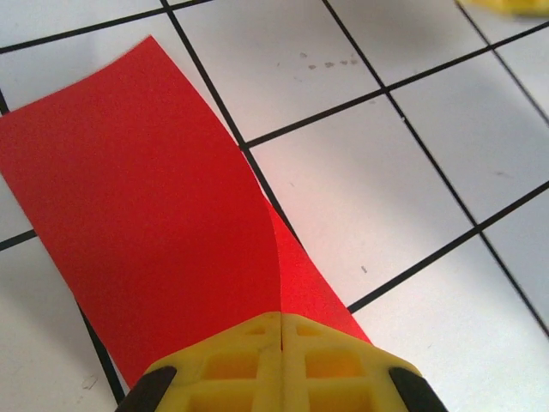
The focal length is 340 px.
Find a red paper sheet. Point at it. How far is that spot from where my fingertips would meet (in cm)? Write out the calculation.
Where the fingertips would meet: at (278, 331), depth: about 9.4 cm
Red paper sheet: at (135, 189), depth: about 16.5 cm
Forward = object depth - fingertip depth = 16.5 - 9.4 = 7.1 cm
Right of the fingertips: about -6.8 cm
Down from the fingertips: about -4.3 cm
Straight-line distance = sqrt(forward^2 + right^2 + down^2) = sqrt(7.1^2 + (-6.8)^2 + (-4.3)^2) = 10.7 cm
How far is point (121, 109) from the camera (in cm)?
17.7
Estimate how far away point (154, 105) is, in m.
0.181
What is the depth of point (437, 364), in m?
0.166
